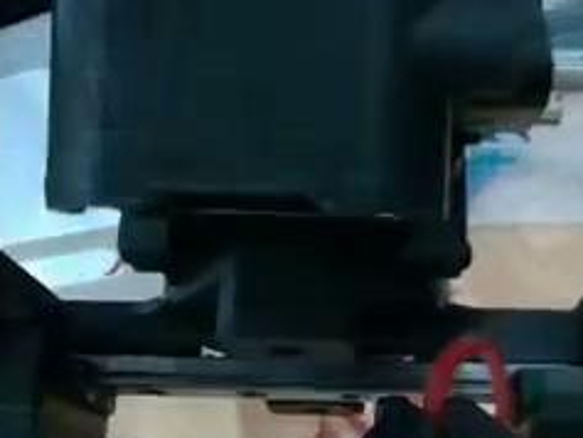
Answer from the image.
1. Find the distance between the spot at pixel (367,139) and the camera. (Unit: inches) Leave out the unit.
3.6
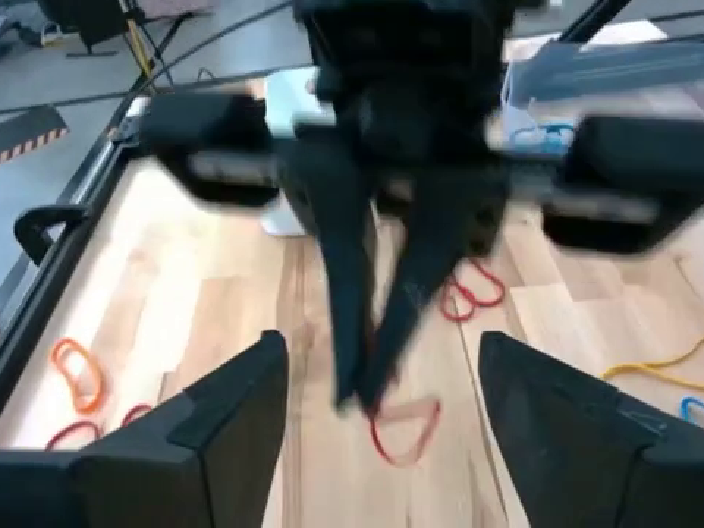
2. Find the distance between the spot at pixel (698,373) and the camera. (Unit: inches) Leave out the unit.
12.3
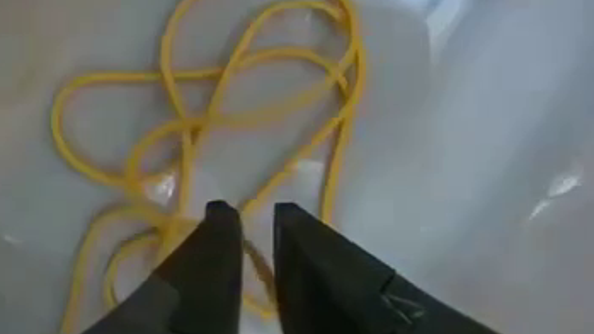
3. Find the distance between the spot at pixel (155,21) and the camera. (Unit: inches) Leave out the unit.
4.9
